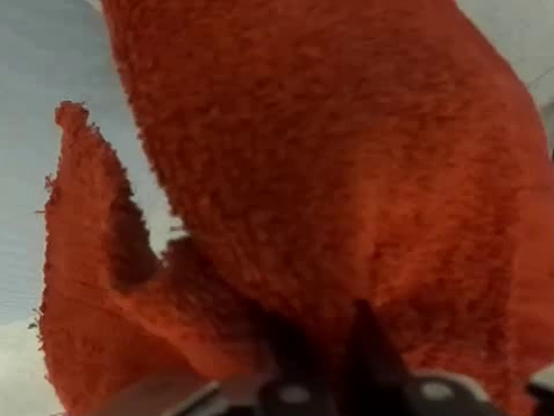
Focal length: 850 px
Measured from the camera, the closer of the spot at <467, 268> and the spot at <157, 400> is the spot at <157, 400>.
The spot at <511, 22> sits 1.279 metres from the camera.
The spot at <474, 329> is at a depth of 0.164 metres.
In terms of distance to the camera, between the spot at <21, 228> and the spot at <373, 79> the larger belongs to the spot at <21, 228>.
